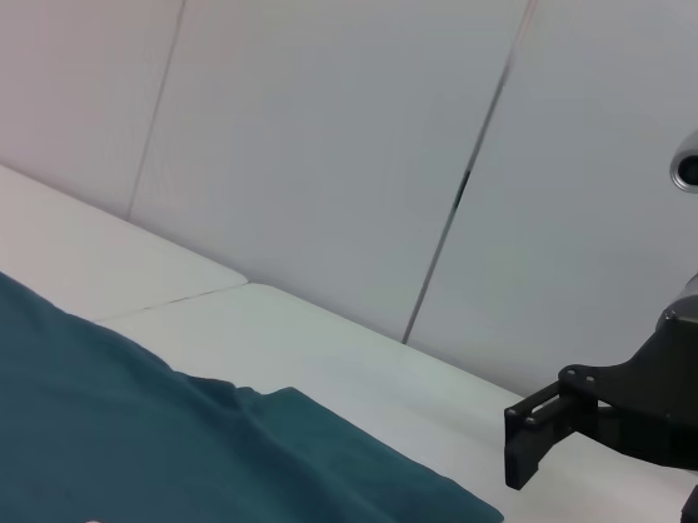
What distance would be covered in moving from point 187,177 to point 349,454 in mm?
475

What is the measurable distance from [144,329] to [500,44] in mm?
432

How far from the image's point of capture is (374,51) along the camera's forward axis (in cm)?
79.2

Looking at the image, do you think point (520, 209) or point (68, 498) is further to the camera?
point (520, 209)

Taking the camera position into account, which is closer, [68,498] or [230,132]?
[68,498]

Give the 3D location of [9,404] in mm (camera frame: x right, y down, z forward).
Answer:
(-194, 82, 435)

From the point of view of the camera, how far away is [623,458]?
2.305 feet

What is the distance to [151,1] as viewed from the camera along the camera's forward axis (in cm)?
87.3

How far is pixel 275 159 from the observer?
84.4cm

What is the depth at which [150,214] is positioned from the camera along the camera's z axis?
90.9 cm

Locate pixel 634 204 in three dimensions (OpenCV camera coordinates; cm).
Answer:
(26.8, -5.3, 72.6)

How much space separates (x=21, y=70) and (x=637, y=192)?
0.73 meters

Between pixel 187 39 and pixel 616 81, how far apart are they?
460 millimetres

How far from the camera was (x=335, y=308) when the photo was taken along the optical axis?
0.84 metres

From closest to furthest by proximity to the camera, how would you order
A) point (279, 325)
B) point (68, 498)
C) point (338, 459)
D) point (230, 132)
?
1. point (68, 498)
2. point (338, 459)
3. point (279, 325)
4. point (230, 132)

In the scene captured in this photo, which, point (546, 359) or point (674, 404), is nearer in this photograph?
point (674, 404)

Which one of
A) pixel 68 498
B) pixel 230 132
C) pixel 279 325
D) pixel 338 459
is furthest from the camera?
pixel 230 132

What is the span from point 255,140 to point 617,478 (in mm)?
499

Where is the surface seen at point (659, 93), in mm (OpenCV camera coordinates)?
(283, -153, 708)

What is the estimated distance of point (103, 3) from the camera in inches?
35.22

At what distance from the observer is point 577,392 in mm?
401

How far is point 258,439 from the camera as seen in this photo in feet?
1.57

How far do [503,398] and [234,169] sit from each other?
38.5cm
